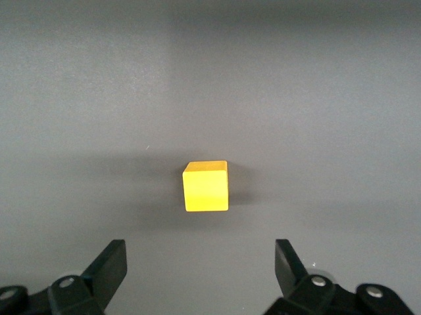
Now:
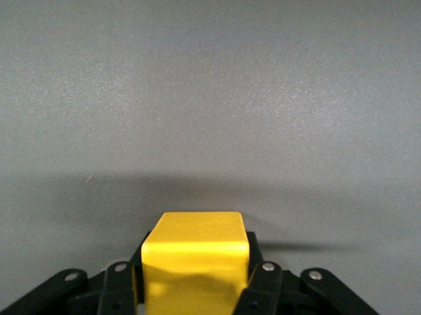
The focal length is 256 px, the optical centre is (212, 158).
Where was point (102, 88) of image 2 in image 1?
[149, 104]
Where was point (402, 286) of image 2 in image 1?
[302, 195]
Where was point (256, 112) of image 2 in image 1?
[227, 113]
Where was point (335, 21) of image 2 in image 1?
[265, 64]
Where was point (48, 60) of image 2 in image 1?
[121, 90]
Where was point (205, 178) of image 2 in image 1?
[203, 146]
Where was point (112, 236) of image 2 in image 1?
[159, 177]
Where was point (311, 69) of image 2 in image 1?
[254, 89]
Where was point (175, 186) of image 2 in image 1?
[189, 151]
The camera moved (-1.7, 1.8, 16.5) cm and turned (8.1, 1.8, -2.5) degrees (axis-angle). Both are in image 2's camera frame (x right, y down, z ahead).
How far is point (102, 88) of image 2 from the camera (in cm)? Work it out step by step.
Same point in image 1: (149, 104)
Lens distortion: small
Corrected for the turn = (149, 104) rotated by (-8.1, -1.8, 2.5) degrees = (143, 138)
Shift in y = 138 - 88 = 50 px
Pixels from centre = 138 - 158 = -20 px
Depth = (focal length * move down - pixels from centre * move ahead) / shift = (256 * 1.8 - (-20) * 16.5) / 50 = (460.8 - (-330)) / 50 = 790.8 / 50 = 15.8 cm
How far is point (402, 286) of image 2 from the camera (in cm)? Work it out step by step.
Same point in image 1: (302, 195)
Lens distortion: small
Corrected for the turn = (302, 195) rotated by (-8.1, -1.8, 2.5) degrees = (293, 236)
Shift in x = 293 - 402 = -109 px
Pixels from centre = 293 - 212 = 81 px
Depth = (focal length * move right - pixels from centre * move ahead) / shift = (256 * (-1.7) - 81 * 16.5) / (-109) = (-435.2 - 1336.5) / (-109) = -1771.7 / (-109) = 16.3 cm
